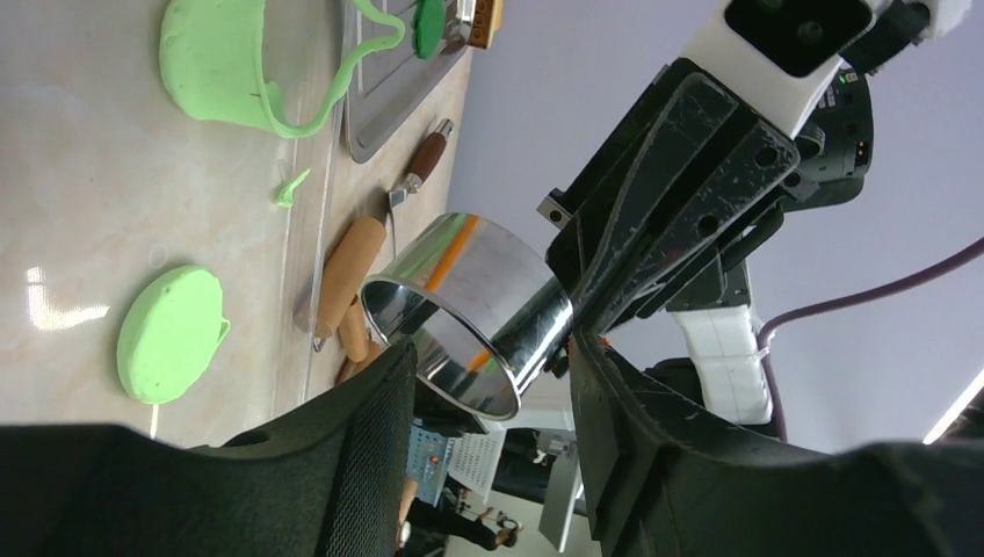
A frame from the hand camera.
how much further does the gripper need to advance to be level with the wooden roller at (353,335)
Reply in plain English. Approximately 17.0 cm.
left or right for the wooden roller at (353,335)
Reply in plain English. From what I can see, left.
